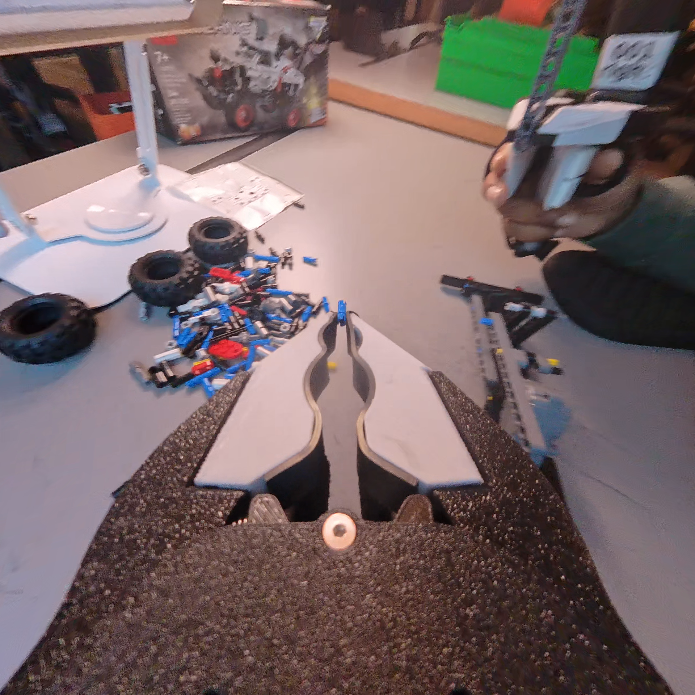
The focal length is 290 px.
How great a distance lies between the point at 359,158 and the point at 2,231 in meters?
0.438

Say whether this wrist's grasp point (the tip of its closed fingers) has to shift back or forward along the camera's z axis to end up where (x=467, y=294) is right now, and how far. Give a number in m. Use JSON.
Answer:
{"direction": "forward", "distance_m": 0.142}

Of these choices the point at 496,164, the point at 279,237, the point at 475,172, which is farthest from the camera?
the point at 475,172

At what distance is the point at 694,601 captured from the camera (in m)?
0.165

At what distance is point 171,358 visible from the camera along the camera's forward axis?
8.59 inches

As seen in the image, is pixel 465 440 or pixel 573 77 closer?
pixel 465 440

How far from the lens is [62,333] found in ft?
0.657

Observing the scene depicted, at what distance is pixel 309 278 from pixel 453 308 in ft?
0.479

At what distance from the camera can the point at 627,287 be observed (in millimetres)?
302

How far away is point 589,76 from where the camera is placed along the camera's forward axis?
51.7 centimetres

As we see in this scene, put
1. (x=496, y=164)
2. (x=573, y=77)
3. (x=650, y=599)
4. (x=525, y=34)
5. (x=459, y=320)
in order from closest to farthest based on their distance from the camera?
(x=650, y=599), (x=496, y=164), (x=459, y=320), (x=573, y=77), (x=525, y=34)

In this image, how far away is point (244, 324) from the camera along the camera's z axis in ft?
0.802

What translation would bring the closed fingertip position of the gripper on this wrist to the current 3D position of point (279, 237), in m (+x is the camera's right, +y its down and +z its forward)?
(-0.076, -0.108, 0.173)

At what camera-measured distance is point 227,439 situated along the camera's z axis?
7.4 centimetres

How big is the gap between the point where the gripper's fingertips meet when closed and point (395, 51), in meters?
1.061

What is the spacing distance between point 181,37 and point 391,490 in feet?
1.789

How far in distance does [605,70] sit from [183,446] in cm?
37.2

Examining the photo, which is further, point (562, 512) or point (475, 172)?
point (475, 172)

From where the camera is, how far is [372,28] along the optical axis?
0.776 m

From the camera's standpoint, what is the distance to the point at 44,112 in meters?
1.597

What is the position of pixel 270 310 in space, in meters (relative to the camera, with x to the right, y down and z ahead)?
(-0.067, -0.032, 0.253)

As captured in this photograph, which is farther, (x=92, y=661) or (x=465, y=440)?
(x=465, y=440)

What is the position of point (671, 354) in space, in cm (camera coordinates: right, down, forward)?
(31.0, 0.6, 27.9)

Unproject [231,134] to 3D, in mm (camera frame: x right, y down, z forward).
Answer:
(-181, -333, 454)

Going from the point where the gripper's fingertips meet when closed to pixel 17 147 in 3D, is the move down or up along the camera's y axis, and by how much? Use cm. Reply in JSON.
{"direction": "up", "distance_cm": 111.7}

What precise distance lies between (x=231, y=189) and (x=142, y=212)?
0.348 ft

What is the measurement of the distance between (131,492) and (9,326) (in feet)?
0.761
